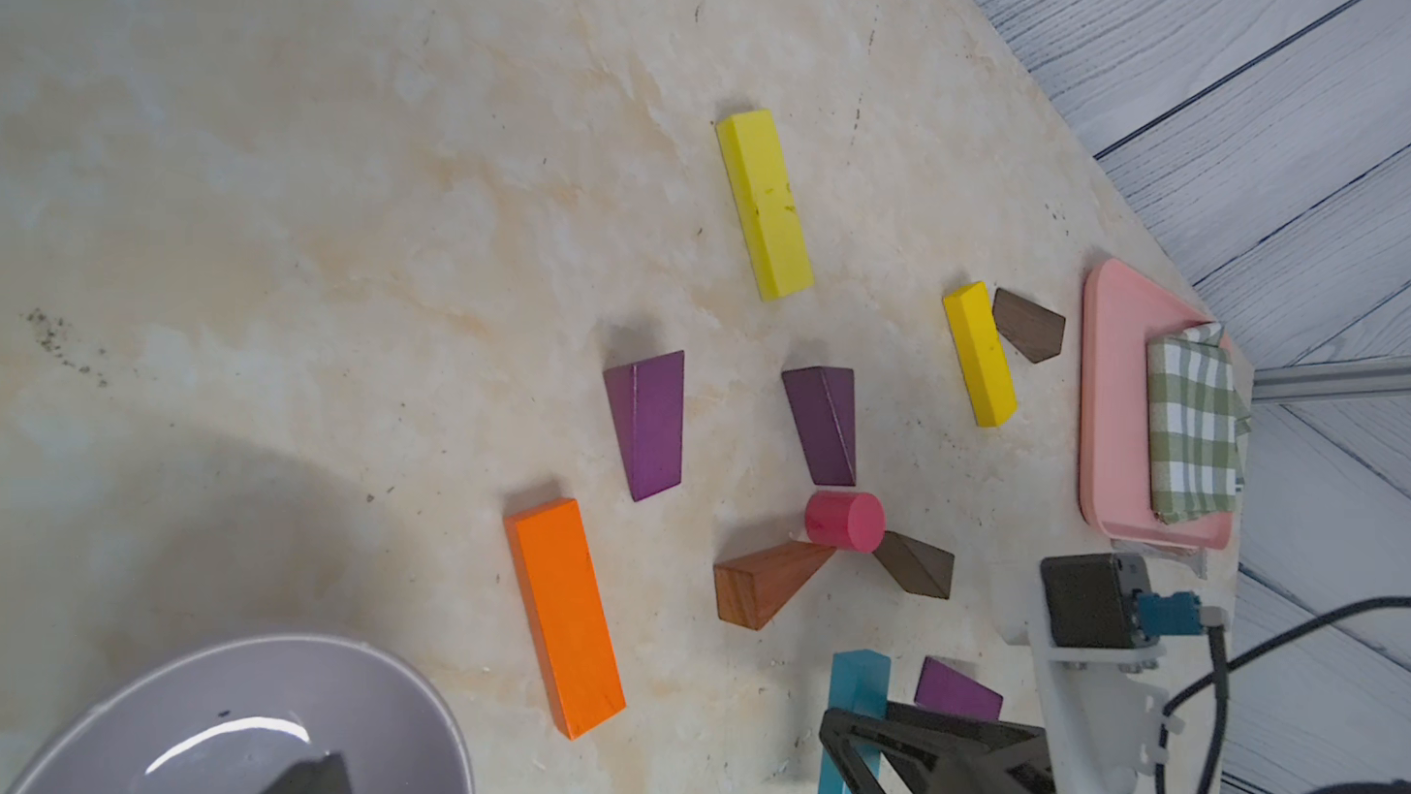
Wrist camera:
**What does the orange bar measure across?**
3.1 cm

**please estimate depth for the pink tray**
58.4 cm

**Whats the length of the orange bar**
8.9 cm

